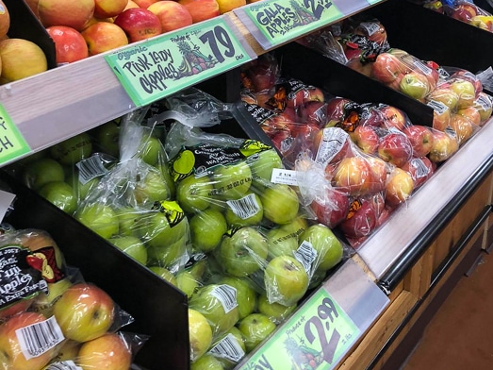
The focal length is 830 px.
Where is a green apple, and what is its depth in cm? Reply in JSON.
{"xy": [285, 280], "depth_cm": 102.9}
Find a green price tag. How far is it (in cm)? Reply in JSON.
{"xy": [287, 368], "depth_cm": 98.5}
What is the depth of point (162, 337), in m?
0.923
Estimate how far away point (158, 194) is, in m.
1.060
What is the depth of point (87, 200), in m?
1.023
